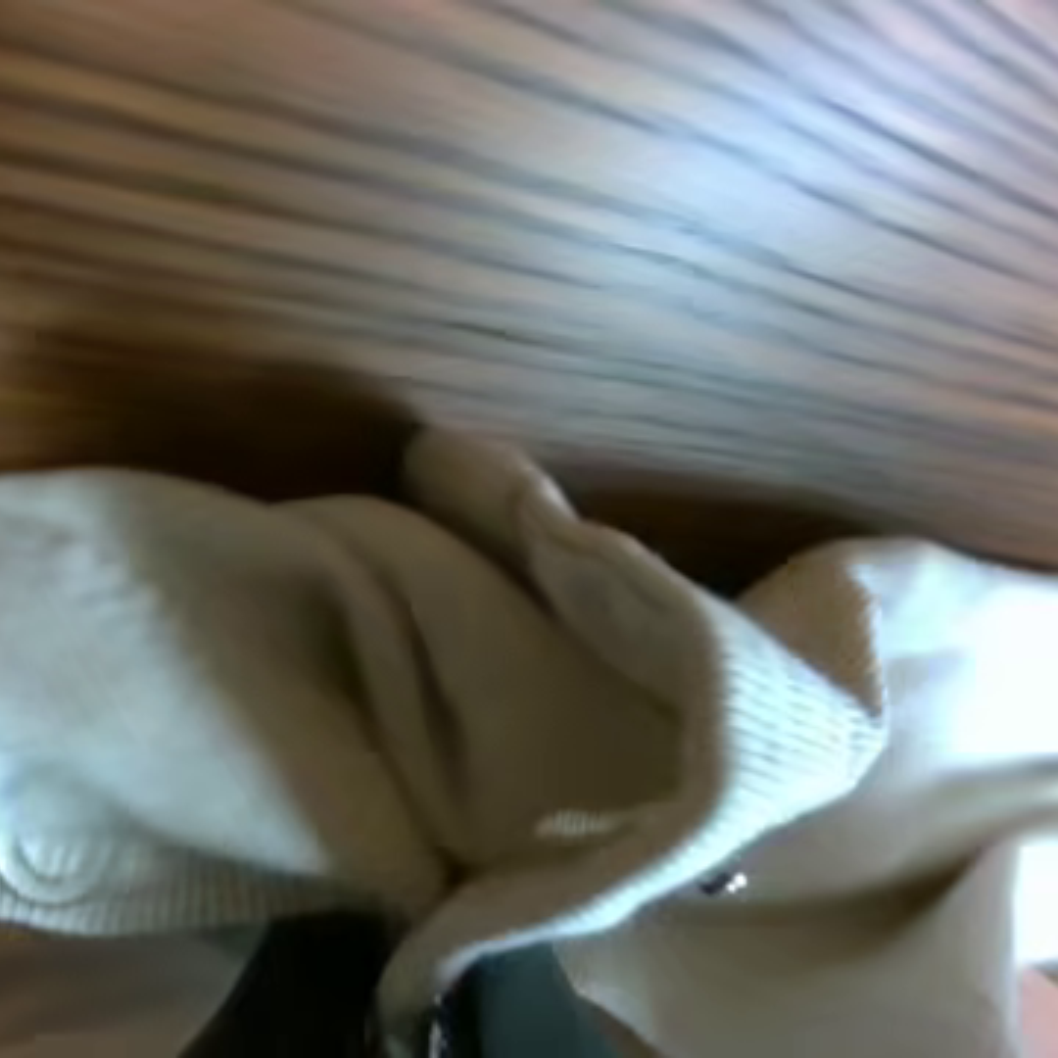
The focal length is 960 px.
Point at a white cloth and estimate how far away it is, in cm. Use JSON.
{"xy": [69, 700], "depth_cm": 6.6}
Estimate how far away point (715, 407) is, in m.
0.086
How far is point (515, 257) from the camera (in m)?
0.070
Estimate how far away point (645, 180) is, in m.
0.071
